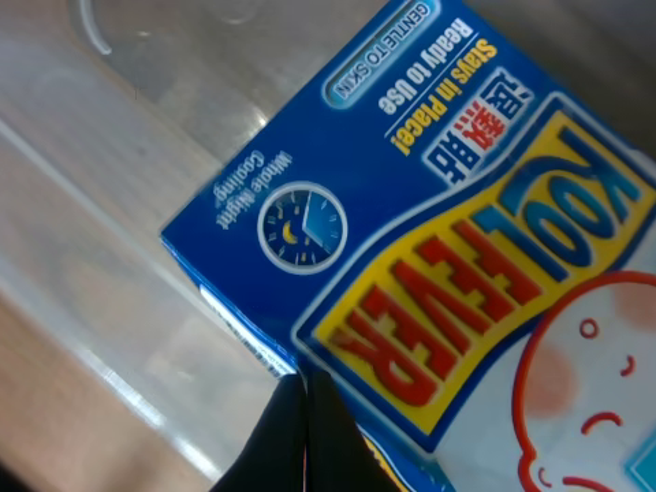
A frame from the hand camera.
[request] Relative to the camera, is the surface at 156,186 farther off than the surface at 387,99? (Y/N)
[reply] Y
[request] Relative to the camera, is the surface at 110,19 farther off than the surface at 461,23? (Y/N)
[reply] Y
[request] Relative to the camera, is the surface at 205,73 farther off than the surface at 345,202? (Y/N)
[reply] Y
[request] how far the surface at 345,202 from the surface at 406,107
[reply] 3.0 cm
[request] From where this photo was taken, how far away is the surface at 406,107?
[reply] 11.0 cm
